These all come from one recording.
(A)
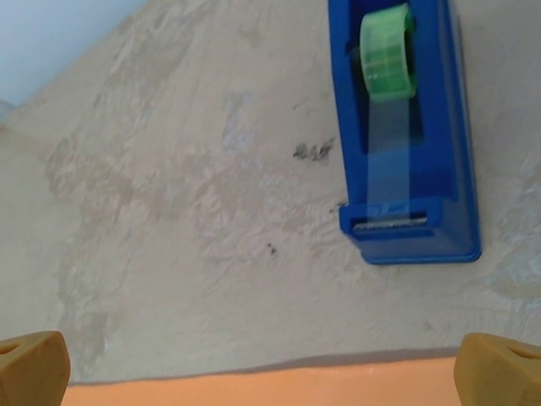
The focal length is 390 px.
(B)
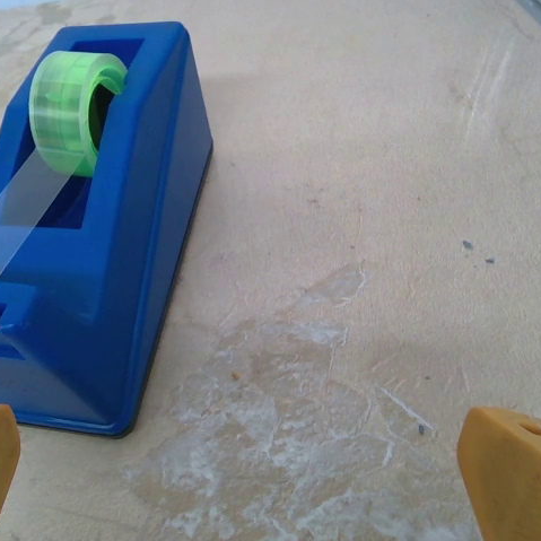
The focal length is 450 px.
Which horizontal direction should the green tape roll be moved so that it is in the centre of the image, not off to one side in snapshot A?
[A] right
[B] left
B
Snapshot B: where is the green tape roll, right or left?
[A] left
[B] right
A
